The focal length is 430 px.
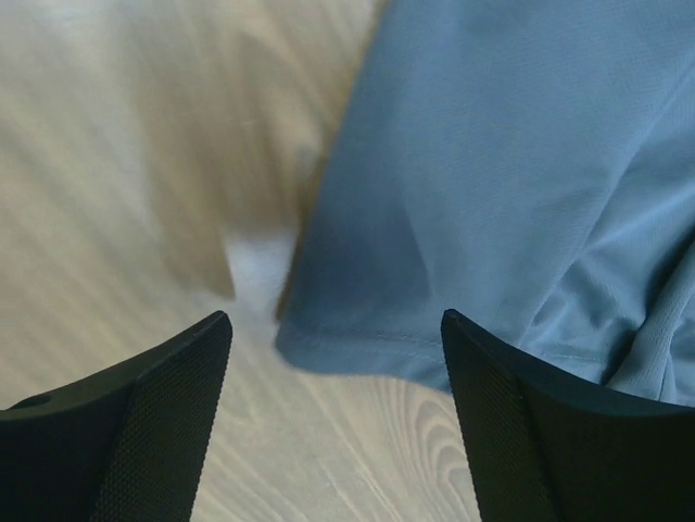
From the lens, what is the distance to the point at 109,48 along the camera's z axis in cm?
11.2

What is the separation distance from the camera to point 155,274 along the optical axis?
0.149 m

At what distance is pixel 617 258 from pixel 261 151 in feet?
0.497

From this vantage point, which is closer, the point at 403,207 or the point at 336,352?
the point at 403,207

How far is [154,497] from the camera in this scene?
3.62 inches

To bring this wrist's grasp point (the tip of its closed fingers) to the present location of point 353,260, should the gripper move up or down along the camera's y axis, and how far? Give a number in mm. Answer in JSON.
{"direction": "up", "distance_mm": 21}

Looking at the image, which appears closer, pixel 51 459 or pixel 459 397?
pixel 51 459

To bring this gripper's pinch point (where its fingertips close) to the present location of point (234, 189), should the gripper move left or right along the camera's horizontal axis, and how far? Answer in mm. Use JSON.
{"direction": "left", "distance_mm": 32}

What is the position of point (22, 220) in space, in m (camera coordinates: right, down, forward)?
(-0.103, -0.013, 0.132)

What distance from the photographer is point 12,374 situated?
0.529ft

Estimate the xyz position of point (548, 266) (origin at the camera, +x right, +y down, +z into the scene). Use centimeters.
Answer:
(8.2, 0.2, 17.4)

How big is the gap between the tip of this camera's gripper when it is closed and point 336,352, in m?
0.036

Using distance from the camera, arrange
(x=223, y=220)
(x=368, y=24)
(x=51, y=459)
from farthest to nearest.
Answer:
(x=223, y=220) > (x=368, y=24) > (x=51, y=459)

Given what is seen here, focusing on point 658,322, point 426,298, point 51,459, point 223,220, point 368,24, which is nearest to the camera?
point 51,459

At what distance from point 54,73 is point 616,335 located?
24.1 centimetres

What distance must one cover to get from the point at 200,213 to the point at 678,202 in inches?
7.16

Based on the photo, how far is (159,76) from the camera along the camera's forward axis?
117 mm

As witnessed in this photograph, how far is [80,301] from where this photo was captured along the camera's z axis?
15.0 cm

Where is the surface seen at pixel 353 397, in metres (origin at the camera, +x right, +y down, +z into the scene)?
(0.001, 0.062, 0.198)

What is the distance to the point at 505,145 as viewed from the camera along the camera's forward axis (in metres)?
0.144

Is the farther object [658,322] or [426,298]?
[658,322]

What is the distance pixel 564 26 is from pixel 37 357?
0.213 m

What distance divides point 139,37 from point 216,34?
0.020 m

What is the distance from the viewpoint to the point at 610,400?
71mm

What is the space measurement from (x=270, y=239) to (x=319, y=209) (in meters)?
0.020

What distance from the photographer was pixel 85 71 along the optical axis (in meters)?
0.114

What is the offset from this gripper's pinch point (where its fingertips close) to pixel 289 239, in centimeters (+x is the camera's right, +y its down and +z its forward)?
(-1.5, -2.8, 0.1)
